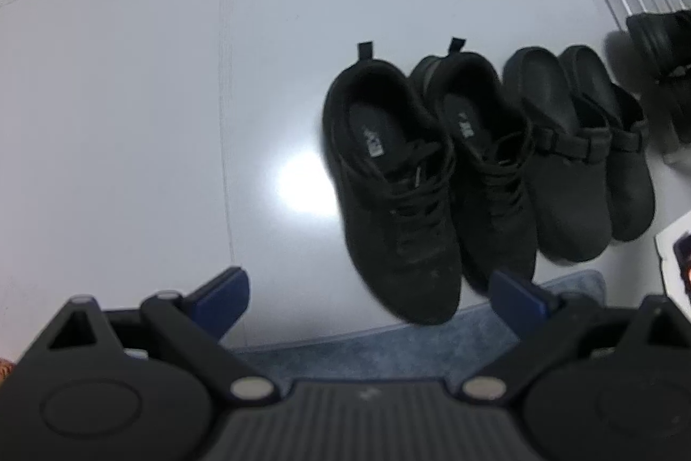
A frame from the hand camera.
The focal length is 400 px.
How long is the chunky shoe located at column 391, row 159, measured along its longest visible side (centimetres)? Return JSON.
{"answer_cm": 29.6}

